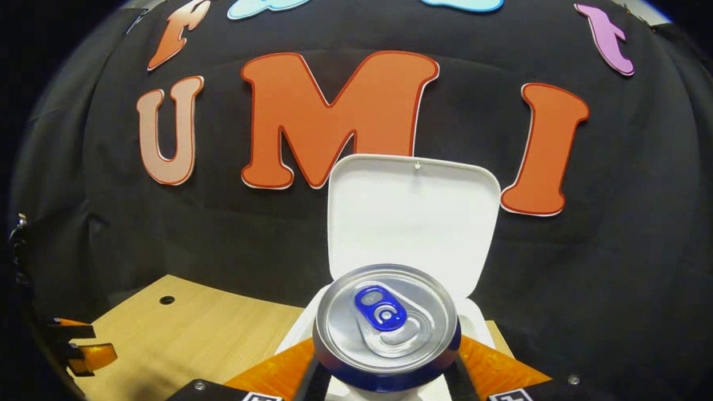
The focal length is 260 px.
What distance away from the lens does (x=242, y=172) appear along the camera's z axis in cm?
46.4

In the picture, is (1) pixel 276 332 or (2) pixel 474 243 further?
(1) pixel 276 332

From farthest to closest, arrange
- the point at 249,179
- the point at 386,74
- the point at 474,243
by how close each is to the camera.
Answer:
the point at 249,179 > the point at 386,74 > the point at 474,243

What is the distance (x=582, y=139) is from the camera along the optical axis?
339mm

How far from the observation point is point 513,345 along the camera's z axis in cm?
47.7

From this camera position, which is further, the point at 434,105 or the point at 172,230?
the point at 172,230

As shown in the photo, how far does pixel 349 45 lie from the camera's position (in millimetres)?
359

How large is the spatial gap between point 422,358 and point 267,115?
1.496 ft

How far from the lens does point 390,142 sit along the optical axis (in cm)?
40.7

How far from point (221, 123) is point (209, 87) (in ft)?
0.33

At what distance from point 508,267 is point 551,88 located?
424mm

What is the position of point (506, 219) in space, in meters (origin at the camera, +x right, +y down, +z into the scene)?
(0.281, 0.036, 0.423)

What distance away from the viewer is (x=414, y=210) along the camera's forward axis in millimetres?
267

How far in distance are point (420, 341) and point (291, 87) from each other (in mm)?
444

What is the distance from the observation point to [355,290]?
101 millimetres

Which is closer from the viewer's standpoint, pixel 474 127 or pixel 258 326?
pixel 474 127

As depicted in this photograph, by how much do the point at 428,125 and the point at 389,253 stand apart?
247 millimetres

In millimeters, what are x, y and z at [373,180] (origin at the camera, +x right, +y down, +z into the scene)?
(17, -24, 267)

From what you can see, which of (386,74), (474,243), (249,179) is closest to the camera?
(474,243)

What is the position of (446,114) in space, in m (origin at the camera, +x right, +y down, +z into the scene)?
(0.143, -0.164, 0.380)

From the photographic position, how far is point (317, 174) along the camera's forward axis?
443 millimetres

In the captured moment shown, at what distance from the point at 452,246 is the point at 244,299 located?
0.59 m

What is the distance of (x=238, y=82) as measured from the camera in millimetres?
404
